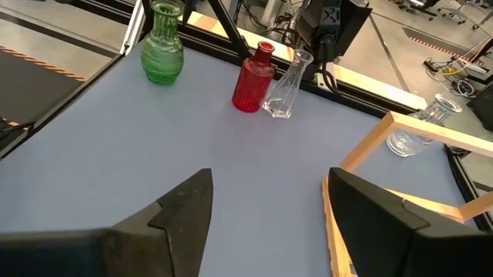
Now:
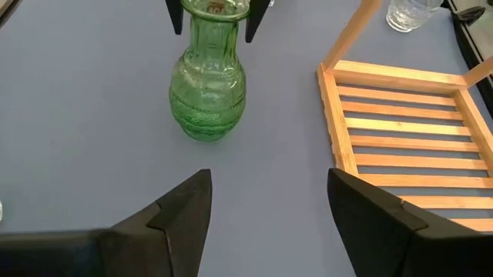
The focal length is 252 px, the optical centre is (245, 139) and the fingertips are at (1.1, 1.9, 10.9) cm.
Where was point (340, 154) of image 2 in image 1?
[338, 273]
